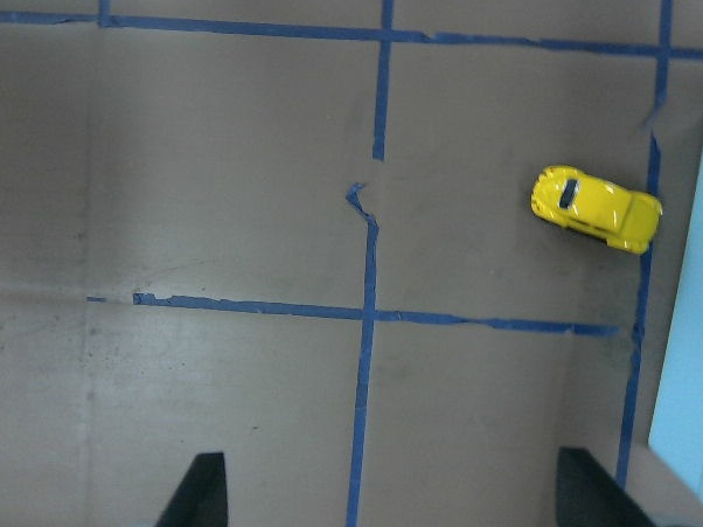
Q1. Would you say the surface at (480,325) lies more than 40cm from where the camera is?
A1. Yes

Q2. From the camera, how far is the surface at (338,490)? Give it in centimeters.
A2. About 49.3cm

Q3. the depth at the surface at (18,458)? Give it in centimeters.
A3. About 49.8cm

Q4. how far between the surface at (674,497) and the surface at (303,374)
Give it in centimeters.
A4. About 35.5cm

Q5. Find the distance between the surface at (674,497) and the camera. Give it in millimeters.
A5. About 486mm

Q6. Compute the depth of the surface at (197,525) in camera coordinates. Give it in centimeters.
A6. About 11.9cm

